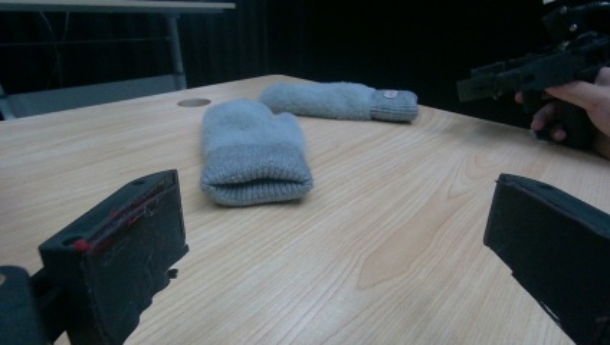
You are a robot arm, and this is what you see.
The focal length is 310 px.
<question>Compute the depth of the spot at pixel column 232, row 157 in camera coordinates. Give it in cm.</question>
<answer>23.6</answer>
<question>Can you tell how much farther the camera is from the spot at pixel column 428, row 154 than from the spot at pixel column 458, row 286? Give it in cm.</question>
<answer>15.6</answer>
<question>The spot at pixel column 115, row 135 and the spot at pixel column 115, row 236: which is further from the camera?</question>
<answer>spot at pixel column 115, row 135</answer>
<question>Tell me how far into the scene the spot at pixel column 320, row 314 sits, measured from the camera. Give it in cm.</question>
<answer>15.1</answer>
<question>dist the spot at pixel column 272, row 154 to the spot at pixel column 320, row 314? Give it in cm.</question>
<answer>12.1</answer>
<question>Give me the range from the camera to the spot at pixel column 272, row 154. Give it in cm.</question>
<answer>23.4</answer>
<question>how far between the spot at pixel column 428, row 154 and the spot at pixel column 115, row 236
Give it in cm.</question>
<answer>31.1</answer>
